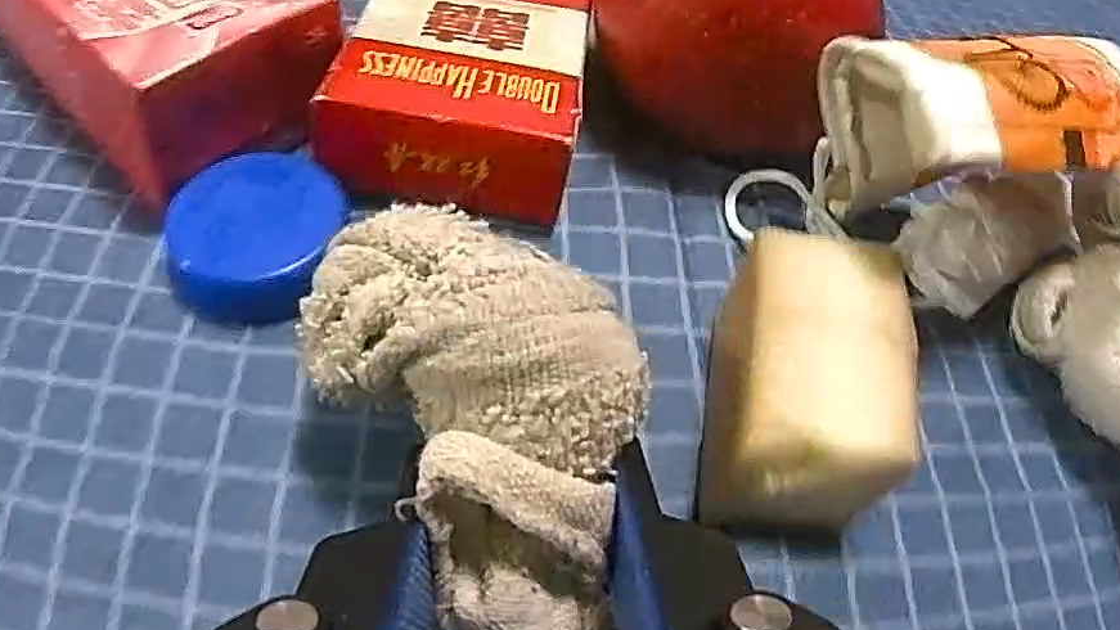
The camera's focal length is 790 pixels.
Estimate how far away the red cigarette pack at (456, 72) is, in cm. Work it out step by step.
Actual size ~ 5.5 cm
Opposite edges: (339, 50), (583, 96)
Size in the image = sqrt((583 - 339)**2 + (96 - 50)**2) = 248 px
Distance from the camera = focal length * actual size / size in the image = 790 * 5.5 / 248 = 17.5 cm
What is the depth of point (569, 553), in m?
0.104
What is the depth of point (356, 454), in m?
0.134
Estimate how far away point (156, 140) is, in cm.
14.8
